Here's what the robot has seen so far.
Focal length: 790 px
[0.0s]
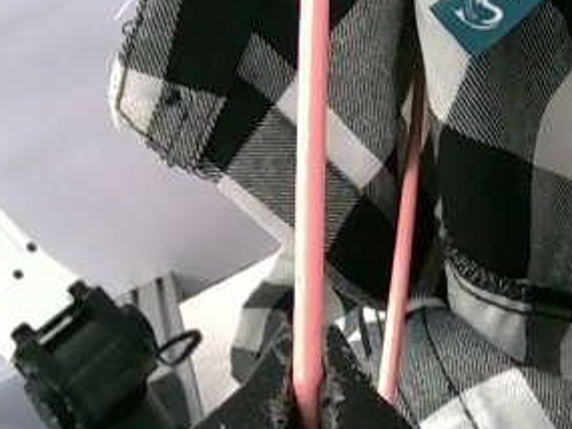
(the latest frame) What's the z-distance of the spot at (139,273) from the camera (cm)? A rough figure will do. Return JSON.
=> {"value_cm": 87}
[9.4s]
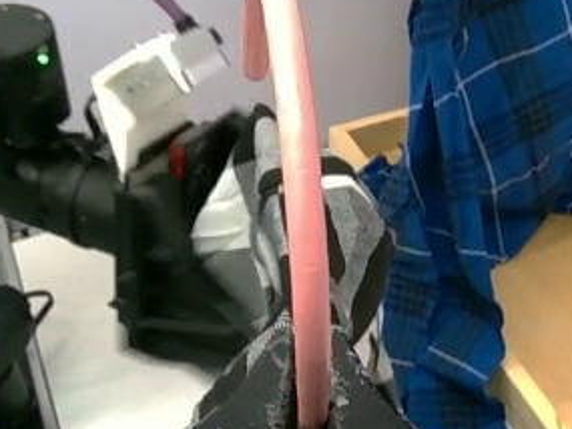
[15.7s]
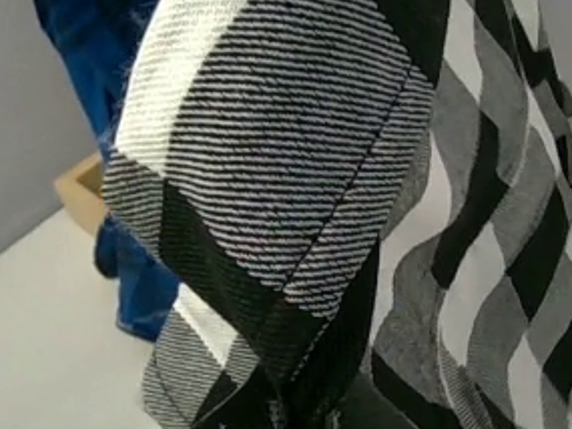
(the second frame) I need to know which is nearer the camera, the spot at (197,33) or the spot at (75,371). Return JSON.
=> {"value": "spot at (197,33)"}
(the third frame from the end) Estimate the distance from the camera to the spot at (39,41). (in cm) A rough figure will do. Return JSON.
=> {"value_cm": 76}
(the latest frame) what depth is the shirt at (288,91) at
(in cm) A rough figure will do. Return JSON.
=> {"value_cm": 10}
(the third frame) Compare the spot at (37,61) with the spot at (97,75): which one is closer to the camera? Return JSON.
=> {"value": "spot at (97,75)"}
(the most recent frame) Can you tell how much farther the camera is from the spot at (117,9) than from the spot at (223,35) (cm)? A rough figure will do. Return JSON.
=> {"value_cm": 34}
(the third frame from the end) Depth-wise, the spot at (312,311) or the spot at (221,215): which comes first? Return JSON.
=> {"value": "spot at (312,311)"}
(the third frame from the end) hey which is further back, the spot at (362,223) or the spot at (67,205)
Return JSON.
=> {"value": "spot at (67,205)"}
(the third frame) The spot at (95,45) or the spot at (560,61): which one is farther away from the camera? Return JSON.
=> {"value": "spot at (560,61)"}
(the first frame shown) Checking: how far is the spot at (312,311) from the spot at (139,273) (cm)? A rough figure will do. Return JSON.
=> {"value_cm": 78}
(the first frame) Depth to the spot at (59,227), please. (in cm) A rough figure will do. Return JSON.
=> {"value_cm": 84}
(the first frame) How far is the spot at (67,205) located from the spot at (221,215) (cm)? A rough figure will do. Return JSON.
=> {"value_cm": 16}
